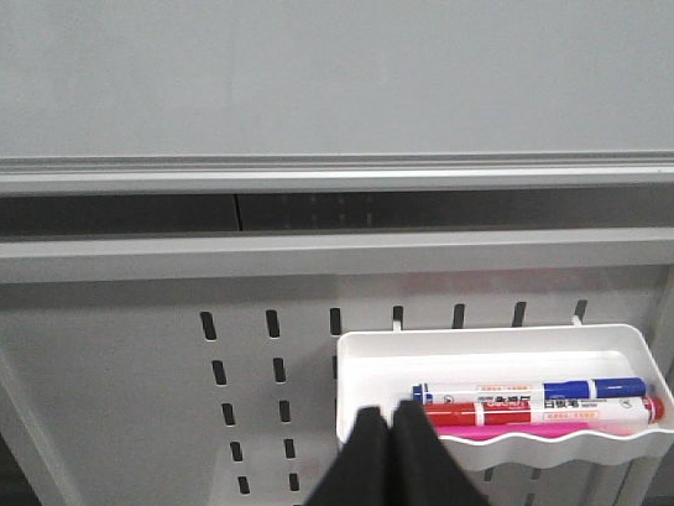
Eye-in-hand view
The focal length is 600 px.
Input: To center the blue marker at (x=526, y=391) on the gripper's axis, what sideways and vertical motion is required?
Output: 8 centimeters to the right / 12 centimeters down
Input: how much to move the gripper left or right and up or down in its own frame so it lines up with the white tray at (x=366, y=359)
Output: 2 centimeters to the left / 11 centimeters down
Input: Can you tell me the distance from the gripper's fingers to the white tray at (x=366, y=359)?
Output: 27 centimeters
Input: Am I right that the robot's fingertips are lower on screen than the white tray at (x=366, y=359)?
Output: yes
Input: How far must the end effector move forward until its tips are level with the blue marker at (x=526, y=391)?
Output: 22 centimeters
